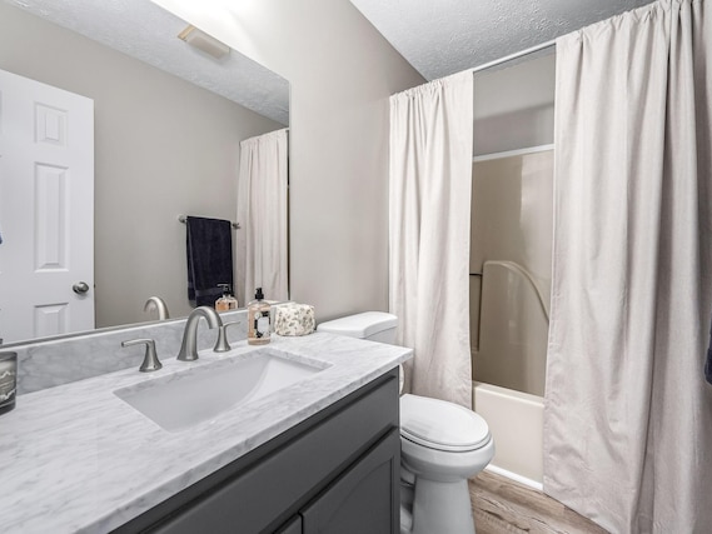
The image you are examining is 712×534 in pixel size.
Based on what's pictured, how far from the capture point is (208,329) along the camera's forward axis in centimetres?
109

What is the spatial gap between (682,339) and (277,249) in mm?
1532

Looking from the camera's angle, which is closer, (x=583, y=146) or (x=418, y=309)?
(x=583, y=146)

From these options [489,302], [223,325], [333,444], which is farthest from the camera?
[489,302]

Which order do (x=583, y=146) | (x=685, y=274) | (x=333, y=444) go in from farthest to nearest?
1. (x=583, y=146)
2. (x=685, y=274)
3. (x=333, y=444)

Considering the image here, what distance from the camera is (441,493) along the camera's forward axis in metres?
1.23

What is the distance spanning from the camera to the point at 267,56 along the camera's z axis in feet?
4.16

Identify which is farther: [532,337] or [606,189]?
[532,337]

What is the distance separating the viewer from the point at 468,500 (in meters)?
1.26

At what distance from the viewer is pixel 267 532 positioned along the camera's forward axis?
0.59 meters

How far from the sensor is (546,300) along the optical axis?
2112mm

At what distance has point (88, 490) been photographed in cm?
43

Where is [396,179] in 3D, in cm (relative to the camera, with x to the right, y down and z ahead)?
(23, -51, 195)

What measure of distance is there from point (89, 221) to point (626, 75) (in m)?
1.91

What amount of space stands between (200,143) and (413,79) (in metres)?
1.69

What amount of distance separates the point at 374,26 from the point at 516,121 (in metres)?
1.14

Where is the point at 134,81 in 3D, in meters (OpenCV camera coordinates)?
(-0.61, -0.51, 0.92)

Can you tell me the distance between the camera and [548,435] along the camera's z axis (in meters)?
1.50

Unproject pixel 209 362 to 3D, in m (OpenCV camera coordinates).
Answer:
(-0.42, 0.27, 0.95)

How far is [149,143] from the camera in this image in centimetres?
95

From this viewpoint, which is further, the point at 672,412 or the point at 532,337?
the point at 532,337

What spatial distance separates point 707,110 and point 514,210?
1082 millimetres

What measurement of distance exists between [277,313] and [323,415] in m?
0.59
